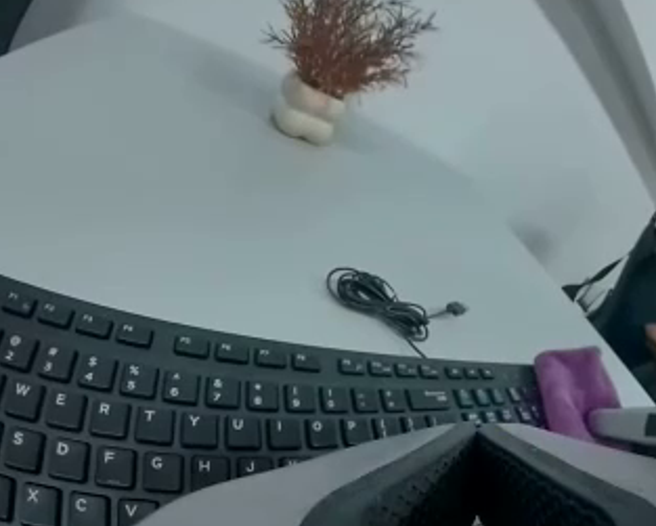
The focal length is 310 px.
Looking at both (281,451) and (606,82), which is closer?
(281,451)

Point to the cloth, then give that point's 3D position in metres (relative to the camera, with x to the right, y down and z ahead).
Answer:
(573, 384), at (0.222, 0.121, 0.224)

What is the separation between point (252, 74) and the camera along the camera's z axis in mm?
644

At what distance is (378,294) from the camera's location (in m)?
0.265

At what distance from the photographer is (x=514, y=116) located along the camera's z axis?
900 millimetres

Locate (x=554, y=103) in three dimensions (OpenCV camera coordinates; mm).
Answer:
(764, -613, 873)

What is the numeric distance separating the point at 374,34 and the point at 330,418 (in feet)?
1.521

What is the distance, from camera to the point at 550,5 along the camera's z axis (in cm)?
63.8

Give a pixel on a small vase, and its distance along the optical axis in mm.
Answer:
[307,114], 469 mm

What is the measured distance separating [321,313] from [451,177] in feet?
2.418

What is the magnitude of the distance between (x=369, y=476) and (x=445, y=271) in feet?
1.142

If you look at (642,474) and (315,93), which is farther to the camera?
(315,93)

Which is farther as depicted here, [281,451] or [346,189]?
[346,189]

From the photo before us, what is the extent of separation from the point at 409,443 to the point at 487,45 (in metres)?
1.030

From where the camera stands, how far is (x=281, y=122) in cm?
48.0

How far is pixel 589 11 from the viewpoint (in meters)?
0.632

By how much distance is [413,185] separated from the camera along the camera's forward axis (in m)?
0.600

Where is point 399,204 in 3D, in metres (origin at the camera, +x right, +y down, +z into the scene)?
(0.107, -0.093, 0.487)

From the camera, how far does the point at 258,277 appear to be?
0.817 feet

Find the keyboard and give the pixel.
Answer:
[145, 409]
